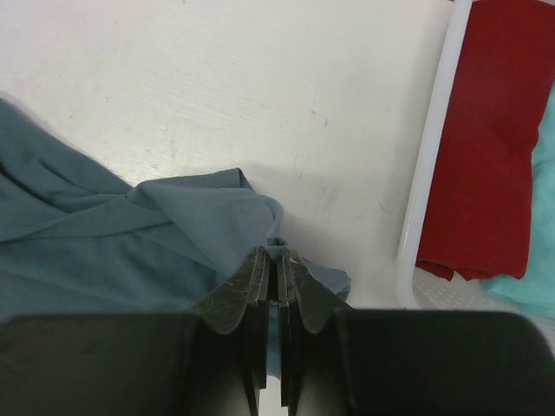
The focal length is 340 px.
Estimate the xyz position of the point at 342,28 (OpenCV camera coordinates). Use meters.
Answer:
(0.072, -0.192, 0.364)

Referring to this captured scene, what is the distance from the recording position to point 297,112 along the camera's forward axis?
0.353 meters

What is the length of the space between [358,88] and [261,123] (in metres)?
0.109

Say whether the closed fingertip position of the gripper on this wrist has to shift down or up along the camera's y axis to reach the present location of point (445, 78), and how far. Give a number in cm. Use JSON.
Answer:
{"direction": "up", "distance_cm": 11.8}

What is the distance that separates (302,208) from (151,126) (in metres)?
0.174

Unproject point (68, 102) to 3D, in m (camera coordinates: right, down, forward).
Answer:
(-0.210, -0.105, 0.341)

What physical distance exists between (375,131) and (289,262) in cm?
27.6

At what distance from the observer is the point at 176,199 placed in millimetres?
305

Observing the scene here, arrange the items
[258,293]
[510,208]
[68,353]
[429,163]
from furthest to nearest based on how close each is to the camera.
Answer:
1. [510,208]
2. [429,163]
3. [258,293]
4. [68,353]

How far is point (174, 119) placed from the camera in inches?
13.62

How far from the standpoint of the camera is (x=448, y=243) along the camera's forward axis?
283 mm

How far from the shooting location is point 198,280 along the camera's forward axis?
1.072ft

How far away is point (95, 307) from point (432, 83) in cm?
40.8

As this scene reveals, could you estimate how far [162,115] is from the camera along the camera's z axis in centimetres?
34.5

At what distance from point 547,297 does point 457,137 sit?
0.163 meters

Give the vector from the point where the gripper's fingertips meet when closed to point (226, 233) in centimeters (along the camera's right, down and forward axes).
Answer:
(-4.0, 0.5, 14.9)

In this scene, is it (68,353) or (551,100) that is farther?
(551,100)

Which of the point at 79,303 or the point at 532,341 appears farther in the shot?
the point at 79,303

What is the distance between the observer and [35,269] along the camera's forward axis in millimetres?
316

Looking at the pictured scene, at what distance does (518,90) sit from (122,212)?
1.277 ft

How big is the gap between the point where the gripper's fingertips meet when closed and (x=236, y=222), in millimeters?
156

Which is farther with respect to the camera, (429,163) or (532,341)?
(429,163)

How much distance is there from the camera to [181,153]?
34.3 cm

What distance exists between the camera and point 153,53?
350 millimetres

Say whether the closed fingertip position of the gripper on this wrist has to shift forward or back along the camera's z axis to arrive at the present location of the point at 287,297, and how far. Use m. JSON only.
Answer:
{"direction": "back", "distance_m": 0.059}

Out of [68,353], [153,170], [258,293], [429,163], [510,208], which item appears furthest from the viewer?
[153,170]

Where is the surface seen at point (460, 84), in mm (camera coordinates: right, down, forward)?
(168, -111, 307)
